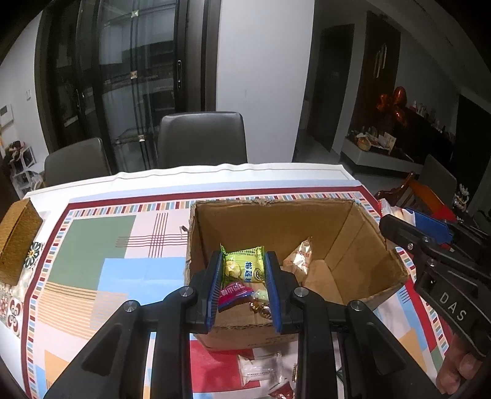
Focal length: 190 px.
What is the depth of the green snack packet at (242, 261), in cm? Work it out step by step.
Real span ≈ 2.0 cm
Endpoints: (242, 250), (243, 281)
Apparent span = √((243 − 242)² + (281 − 250)²) = 31 px
Distance from the camera = focal length × real span / apparent span = 190 × 2.0 / 31 = 12.3 cm
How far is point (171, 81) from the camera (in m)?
1.004
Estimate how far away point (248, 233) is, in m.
0.259
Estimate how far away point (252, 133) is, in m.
1.251
